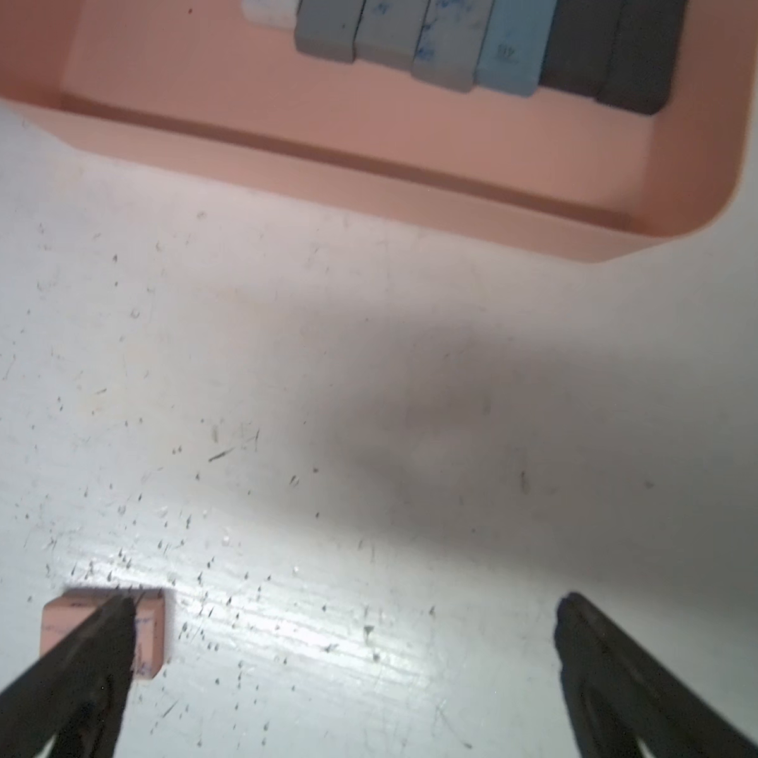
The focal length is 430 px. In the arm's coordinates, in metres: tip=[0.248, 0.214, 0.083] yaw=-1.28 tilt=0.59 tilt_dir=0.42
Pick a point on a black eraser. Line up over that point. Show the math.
Black eraser: pixel (637, 83)
Going straight down, the gripper lands at: (363, 536)
Offset right in the image ≈ 0.108 m
Offset up in the image ≈ 0.167 m
Image right, in the arm's axes = (cos(yaw), sin(yaw)) = (cos(-1.28), sin(-1.28)) = (0.287, -0.958)
Image up, in the arm's axes = (-sin(yaw), cos(yaw)) = (0.958, 0.287)
Move = offset right * image right + offset up * image up = 0.108 * (0.287, -0.958) + 0.167 * (0.958, 0.287) = (0.191, -0.056) m
New position = tip + move = (0.248, 0.214) + (0.191, -0.056) = (0.439, 0.158) m
Distance to move = sqrt(0.191^2 + (-0.056)^2) = 0.199 m
Already lined up (within 0.02 m)? 0.199 >= 0.02, so no
